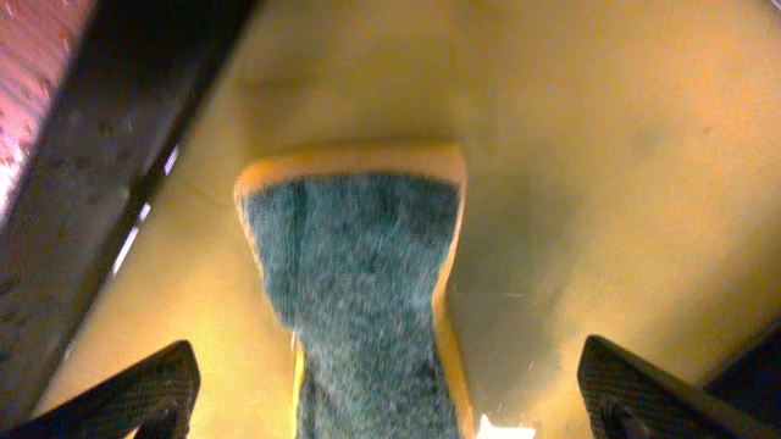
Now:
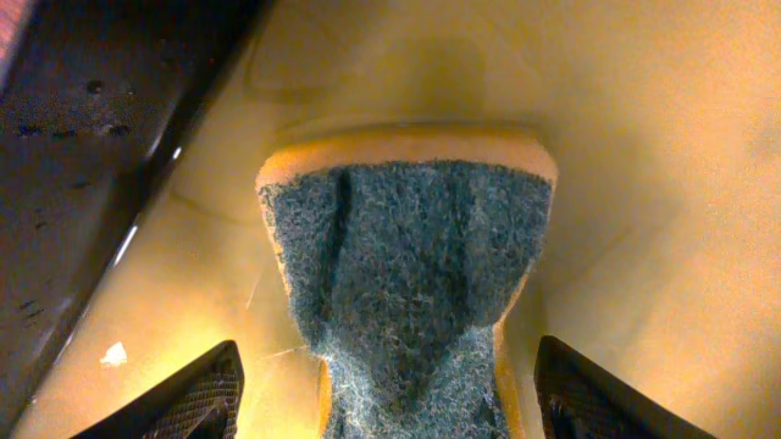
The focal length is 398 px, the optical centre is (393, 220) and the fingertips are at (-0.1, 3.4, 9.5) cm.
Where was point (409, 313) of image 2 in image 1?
[355, 289]
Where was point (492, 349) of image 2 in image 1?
[432, 318]
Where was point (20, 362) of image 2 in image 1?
[40, 351]
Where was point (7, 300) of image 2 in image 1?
[32, 296]
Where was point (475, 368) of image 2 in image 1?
[417, 334]
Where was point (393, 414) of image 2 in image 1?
[347, 369]
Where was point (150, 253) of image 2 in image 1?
[152, 244]
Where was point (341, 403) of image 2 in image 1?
[310, 367]
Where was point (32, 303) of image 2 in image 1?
[52, 299]
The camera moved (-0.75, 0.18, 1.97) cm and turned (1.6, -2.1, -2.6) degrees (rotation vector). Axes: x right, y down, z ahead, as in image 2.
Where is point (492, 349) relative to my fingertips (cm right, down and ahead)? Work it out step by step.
In image 1: (432, 318)
Lens distortion: small
Without the rotation = (432, 318) rotated by (-1.6, 2.1, 2.6) degrees = (442, 332)
Parallax in x = 442 - 492 = -50 px
Pixels from centre = 442 - 393 = 49 px
Depth = (focal length * move right - pixels from centre * move ahead) / parallax = (398 * (-0.75) - 49 * 1.97) / (-50) = (-298.5 - 96.53) / (-50) = -395.03 / (-50) = 7.9 cm
Right of the camera = (x - centre x) * depth / focal length = (492 - 393) * 7.9 / 398 = 2.0 cm
Down from the camera = (y - centre y) * depth / focal length = (349 - 220) * 7.9 / 398 = 2.6 cm
Offset = (right, down, depth) - fingertips = (2.0, 2.6, 7.9) - (-0.1, 3.4, 9.5) = (2.1, -0.8, -1.6) cm
If I closed now, would that point be between the fingertips? maybe
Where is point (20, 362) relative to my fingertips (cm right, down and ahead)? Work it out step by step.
In image 1: (40, 351)
Lens distortion: small
Without the rotation = (40, 351) rotated by (-1.6, 2.1, 2.6) degrees = (57, 344)
Parallax in x = 57 - 20 = 37 px
Pixels from centre = 57 - 393 = -336 px
Depth = (focal length * move right - pixels from centre * move ahead) / parallax = (398 * (-0.75) - (-336) * 1.97) / 37 = (-298.5 - (-661.92)) / 37 = 363.42 / 37 = 9.8 cm
Right of the camera = (x - centre x) * depth / focal length = (20 - 393) * 9.8 / 398 = -9.2 cm
Down from the camera = (y - centre y) * depth / focal length = (362 - 220) * 9.8 / 398 = 3.5 cm
Offset = (right, down, depth) - fingertips = (-9.2, 3.5, 9.8) - (-0.1, 3.4, 9.5) = (-9.1, 0.1, 0.3) cm
If I closed now, would that point be between the fingertips? no
